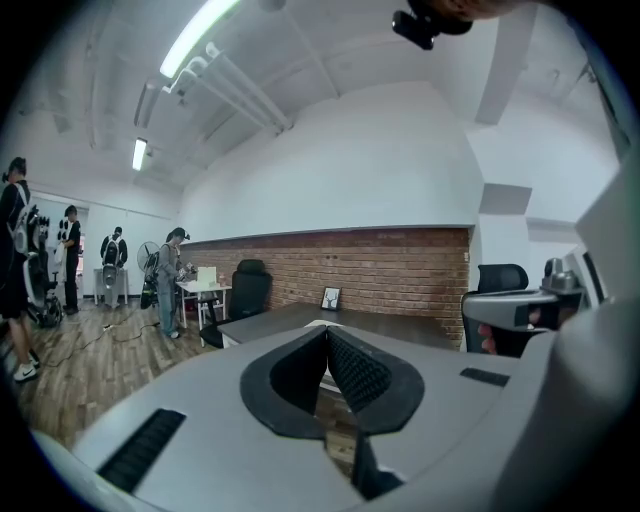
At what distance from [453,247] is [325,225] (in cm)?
98.3

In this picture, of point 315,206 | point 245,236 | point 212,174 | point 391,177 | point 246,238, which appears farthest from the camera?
point 212,174

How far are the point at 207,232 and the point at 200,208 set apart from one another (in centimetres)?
75.4

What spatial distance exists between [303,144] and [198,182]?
3.002 m

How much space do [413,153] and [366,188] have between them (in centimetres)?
46.9

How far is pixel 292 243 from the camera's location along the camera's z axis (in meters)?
1.495

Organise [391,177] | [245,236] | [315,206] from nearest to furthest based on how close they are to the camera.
[391,177], [315,206], [245,236]

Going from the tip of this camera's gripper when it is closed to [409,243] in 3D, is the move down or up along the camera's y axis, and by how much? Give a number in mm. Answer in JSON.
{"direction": "up", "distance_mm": 133}

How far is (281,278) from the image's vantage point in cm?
152.0

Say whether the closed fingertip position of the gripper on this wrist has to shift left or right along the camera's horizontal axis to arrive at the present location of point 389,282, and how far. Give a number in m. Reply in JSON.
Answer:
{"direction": "right", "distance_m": 0.494}

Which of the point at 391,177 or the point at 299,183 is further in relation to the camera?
the point at 299,183

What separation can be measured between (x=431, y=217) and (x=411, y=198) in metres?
0.188

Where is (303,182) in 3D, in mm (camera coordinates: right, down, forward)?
(-182, -673, 1324)

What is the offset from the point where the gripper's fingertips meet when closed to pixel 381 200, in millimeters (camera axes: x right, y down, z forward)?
(411, -439, 896)

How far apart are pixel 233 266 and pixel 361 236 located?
1.750m

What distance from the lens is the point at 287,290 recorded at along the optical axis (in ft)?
4.841

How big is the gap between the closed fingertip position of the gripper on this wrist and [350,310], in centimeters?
114.5

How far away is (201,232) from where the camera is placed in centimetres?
225.6

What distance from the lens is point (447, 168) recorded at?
2.639ft

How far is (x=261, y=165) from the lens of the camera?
164.3 centimetres

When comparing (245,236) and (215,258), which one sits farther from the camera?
(215,258)

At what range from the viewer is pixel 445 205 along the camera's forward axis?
2.670ft

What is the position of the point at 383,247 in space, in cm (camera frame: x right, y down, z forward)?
(46.7, -5.2, 111.3)

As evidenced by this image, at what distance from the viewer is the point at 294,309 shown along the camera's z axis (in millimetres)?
1161

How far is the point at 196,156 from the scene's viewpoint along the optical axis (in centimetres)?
213.3

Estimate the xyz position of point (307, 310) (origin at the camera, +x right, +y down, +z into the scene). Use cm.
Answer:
(-12.3, 45.0, 115.4)

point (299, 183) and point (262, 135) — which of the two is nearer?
point (299, 183)
